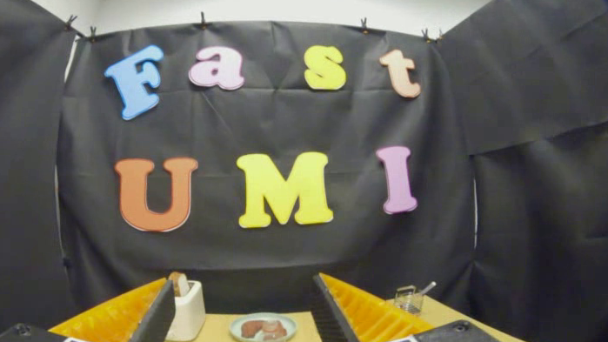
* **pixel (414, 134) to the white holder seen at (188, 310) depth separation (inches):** 20.5
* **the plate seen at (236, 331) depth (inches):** 28.0
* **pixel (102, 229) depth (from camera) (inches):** 31.6
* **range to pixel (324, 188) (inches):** 41.5
